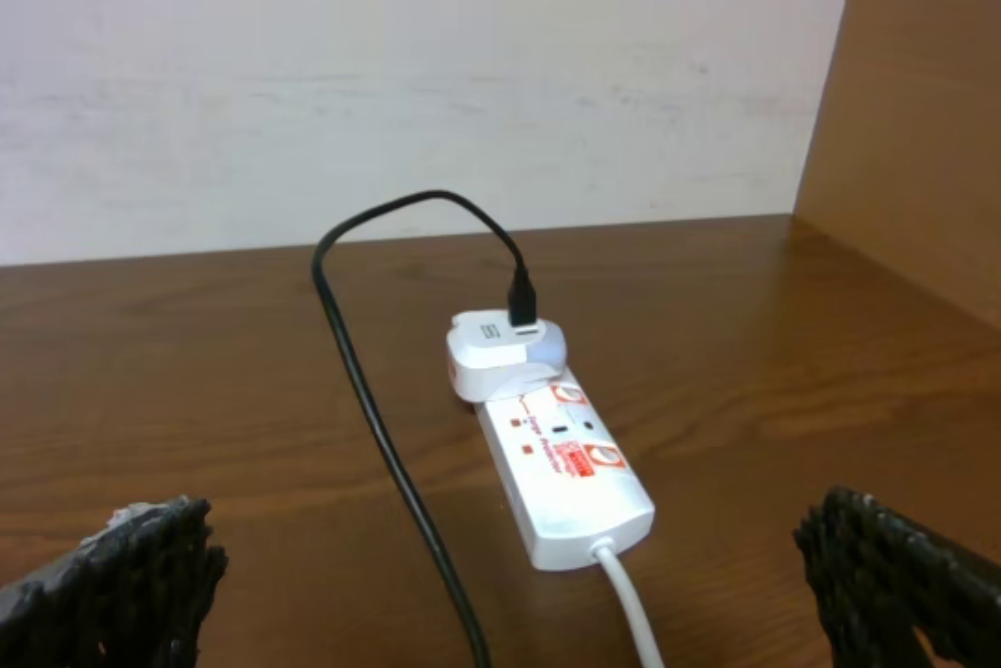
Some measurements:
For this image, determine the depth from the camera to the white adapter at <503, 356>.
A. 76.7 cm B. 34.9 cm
B
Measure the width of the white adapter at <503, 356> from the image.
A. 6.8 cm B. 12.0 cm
A
